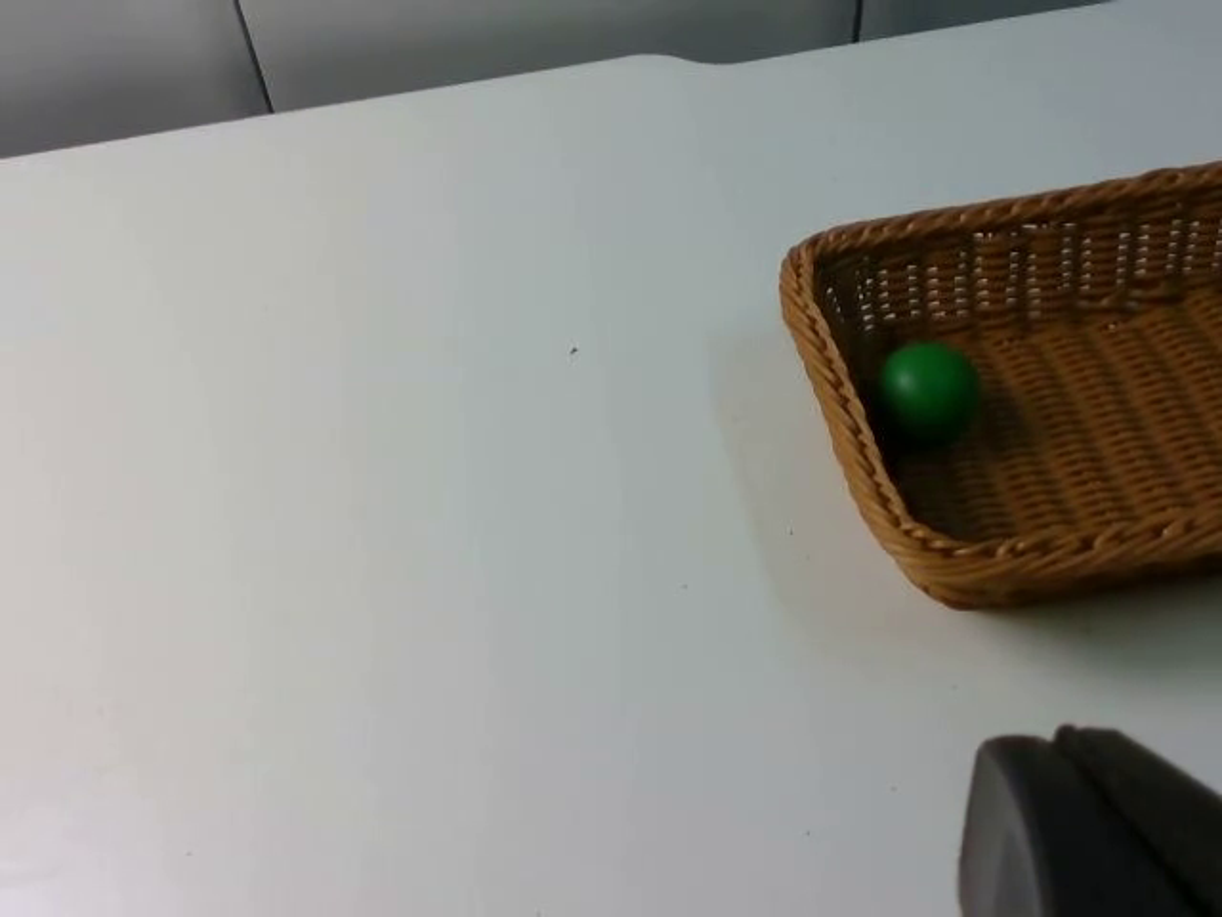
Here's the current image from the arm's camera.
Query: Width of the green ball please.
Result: About 3.9 centimeters, judging by the image.
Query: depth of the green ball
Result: Estimated at 48.7 centimeters.
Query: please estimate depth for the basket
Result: 55.0 centimeters or so.
